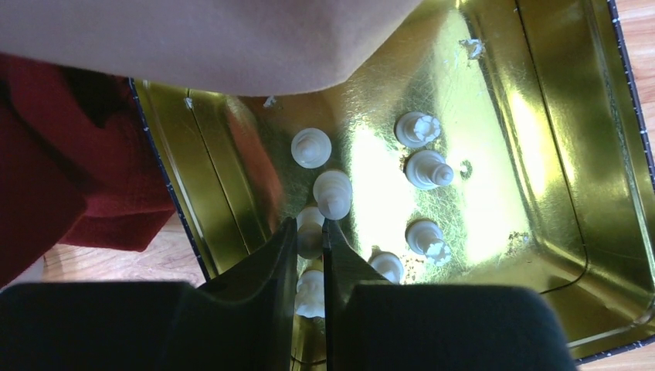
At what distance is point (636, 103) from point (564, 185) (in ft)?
0.20

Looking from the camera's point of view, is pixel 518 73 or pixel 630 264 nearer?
pixel 630 264

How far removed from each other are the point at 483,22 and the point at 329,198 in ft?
0.38

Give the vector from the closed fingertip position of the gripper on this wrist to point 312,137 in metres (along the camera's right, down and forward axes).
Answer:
(0.000, -0.042, 0.013)

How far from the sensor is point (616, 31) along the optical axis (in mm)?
113

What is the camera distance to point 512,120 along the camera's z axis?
16.6 centimetres

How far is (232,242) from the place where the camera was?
162 millimetres

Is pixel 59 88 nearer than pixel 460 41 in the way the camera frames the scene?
Yes

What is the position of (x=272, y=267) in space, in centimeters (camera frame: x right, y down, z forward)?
(-1.4, 2.2, 8.8)

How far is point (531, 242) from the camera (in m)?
0.17

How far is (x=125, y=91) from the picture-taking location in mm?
132

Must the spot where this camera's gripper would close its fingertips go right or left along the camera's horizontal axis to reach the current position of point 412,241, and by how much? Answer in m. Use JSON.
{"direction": "right", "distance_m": 0.051}

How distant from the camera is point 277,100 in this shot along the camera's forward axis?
0.17 metres

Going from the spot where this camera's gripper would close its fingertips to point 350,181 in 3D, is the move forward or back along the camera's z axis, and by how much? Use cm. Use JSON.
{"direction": "forward", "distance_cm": 2.2}

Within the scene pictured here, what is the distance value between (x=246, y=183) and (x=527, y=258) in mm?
155

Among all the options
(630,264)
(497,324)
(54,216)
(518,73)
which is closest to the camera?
(497,324)

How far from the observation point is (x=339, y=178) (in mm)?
166

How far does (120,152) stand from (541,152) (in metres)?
0.19

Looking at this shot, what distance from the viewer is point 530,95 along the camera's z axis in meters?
0.17

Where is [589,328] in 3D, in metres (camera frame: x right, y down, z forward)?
(0.114, 0.062, 0.141)

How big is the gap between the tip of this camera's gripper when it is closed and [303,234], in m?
0.008

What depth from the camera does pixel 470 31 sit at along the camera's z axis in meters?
0.16

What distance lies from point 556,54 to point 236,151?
0.515 ft

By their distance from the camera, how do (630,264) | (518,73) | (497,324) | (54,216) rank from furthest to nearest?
(518,73)
(630,264)
(54,216)
(497,324)

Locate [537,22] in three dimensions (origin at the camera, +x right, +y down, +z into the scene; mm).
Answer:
(98, -74, 152)

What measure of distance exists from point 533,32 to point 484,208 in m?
0.09
